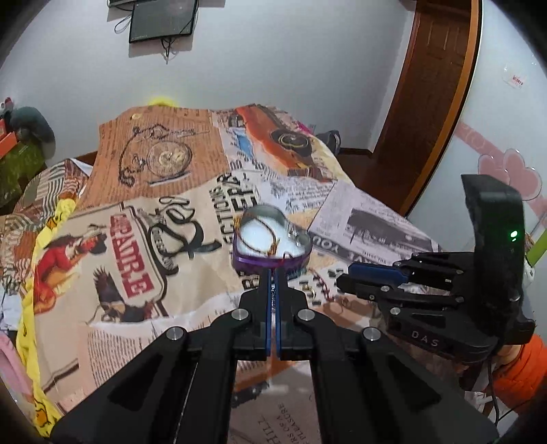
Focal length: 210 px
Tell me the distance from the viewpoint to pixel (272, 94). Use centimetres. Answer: Roughly 136 cm.
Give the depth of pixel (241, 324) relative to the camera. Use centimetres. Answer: 8 cm or so.
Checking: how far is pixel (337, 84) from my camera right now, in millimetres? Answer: Depth: 1458 mm.
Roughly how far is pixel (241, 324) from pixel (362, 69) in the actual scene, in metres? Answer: About 2.08 m apart.
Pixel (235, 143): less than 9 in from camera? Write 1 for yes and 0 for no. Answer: 0
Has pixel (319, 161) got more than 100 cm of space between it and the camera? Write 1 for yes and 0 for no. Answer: 0
